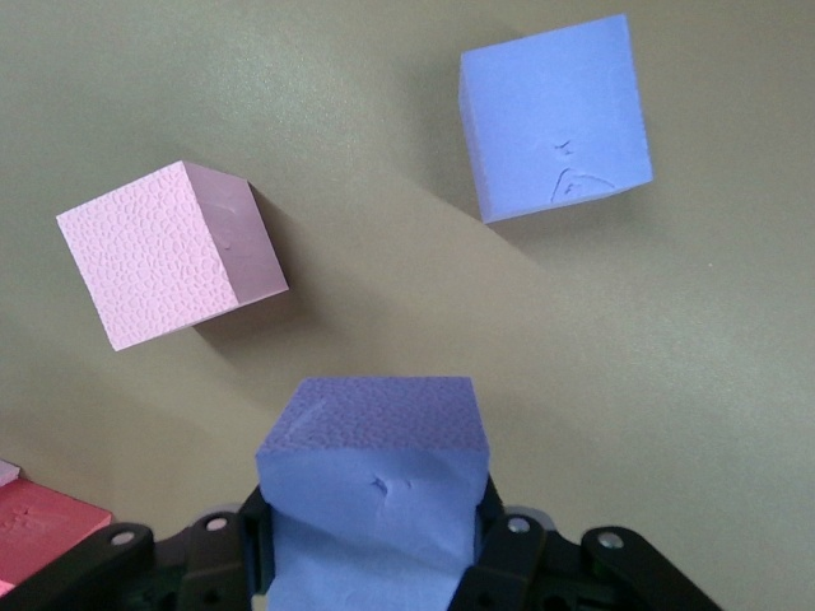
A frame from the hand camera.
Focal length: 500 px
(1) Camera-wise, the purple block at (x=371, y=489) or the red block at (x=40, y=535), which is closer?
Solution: The purple block.
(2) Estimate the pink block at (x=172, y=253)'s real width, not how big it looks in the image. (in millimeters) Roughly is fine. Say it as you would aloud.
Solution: Eighty-two millimetres.
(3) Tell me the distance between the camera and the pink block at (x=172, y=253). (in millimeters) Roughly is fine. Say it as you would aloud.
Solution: One hundred ninety-six millimetres.
